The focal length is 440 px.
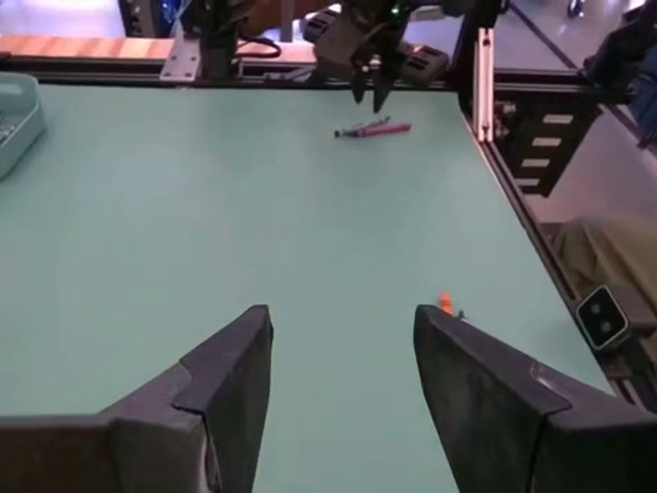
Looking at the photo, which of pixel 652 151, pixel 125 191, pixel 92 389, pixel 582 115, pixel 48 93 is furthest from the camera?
pixel 652 151

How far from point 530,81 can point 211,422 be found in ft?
2.643

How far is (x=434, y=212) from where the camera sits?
1.733 ft

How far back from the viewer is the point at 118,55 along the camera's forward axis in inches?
25.90

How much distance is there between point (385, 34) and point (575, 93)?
39.4cm

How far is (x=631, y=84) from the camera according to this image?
0.718 metres

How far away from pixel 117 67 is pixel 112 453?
0.741 meters

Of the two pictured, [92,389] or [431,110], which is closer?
[92,389]

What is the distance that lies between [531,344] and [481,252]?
11.3cm

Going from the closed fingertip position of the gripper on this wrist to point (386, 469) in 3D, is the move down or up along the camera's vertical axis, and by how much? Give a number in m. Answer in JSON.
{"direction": "down", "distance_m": 0.146}

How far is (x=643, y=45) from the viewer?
673 millimetres

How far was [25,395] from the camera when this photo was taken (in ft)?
1.098

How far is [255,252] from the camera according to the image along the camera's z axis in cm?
46.2

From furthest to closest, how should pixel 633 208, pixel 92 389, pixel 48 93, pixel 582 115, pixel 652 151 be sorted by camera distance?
pixel 652 151
pixel 633 208
pixel 582 115
pixel 48 93
pixel 92 389

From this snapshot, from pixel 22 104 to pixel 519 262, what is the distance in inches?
24.56

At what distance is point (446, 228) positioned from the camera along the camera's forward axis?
0.513 metres

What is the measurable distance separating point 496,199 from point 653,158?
2.344m

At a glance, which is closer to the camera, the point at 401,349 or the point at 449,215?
the point at 401,349

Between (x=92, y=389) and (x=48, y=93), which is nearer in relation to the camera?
(x=92, y=389)

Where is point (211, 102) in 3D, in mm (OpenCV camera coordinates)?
(-172, -211, 641)

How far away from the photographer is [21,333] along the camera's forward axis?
0.371 metres

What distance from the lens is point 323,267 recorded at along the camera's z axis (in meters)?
0.460

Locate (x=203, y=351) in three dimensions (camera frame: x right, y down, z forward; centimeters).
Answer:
(-2.3, 1.9, 7.9)

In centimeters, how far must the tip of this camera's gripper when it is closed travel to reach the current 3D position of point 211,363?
4.3

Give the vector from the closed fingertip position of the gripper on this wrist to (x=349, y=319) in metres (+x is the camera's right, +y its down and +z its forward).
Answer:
(0.016, 0.049, 0.314)

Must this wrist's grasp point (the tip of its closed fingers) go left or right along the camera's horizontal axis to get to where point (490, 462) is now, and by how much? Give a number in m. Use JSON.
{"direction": "right", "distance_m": 0.023}

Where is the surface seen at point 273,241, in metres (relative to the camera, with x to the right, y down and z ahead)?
(-0.060, -0.005, 0.473)
